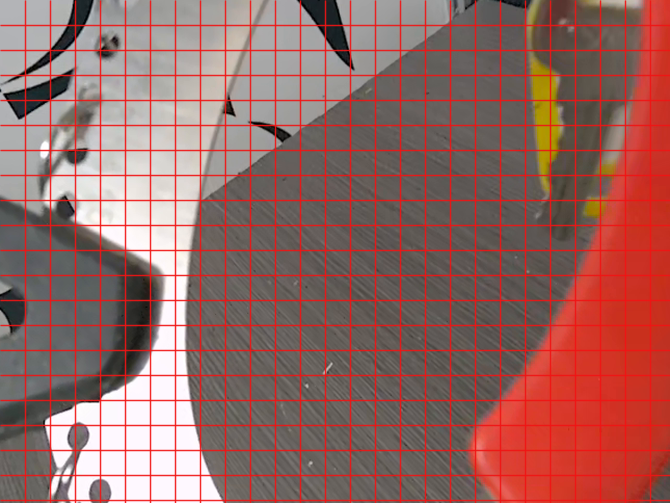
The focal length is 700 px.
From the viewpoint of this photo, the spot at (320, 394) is 45.7 cm away.
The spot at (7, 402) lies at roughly 8.9 cm from the camera.
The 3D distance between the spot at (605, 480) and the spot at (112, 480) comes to 6.1 cm.
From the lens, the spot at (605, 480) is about 8.1 cm away.
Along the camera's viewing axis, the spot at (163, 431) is 9.2 cm out.
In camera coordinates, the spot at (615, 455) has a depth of 8.2 cm.
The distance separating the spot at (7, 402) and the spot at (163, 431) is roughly 2.1 cm.
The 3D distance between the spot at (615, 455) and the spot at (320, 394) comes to 38.4 cm.
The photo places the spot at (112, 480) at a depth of 9.1 cm.
